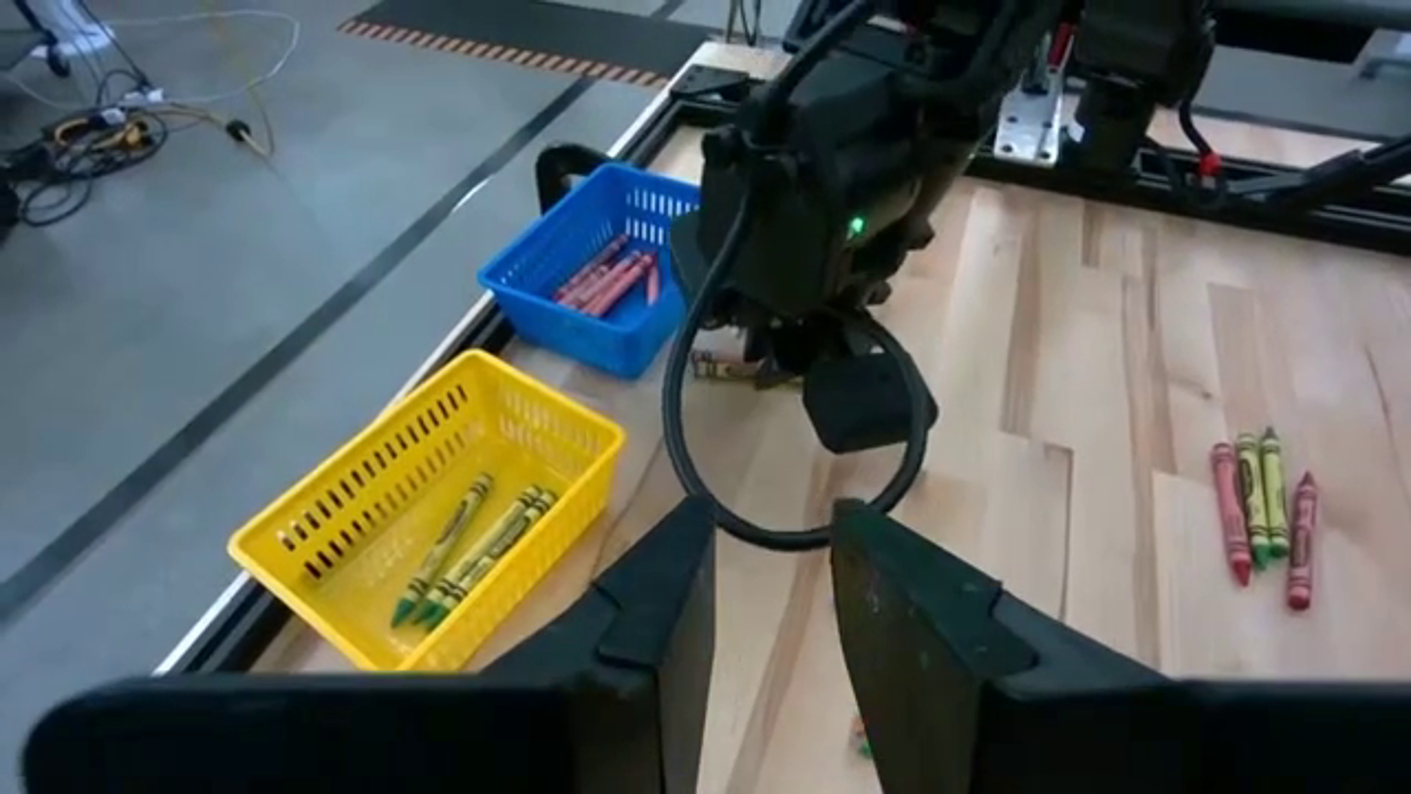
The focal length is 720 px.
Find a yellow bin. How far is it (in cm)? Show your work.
Pixel: (336, 543)
Edge pixels: (360, 433), (531, 587)
Apparent size = √((531 - 360)² + (587 - 433)²) = 230 px
Real size ≈ 11.5 cm
Distance from the camera = focal length × real size / apparent size = 720 × 11.5 / 230 = 36.0 cm
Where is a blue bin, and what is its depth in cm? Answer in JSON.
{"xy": [625, 201], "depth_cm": 52.9}
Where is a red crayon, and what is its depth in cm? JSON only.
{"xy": [1222, 455], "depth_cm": 41.0}
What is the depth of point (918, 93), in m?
0.244
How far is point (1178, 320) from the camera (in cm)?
49.0
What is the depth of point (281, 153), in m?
2.271
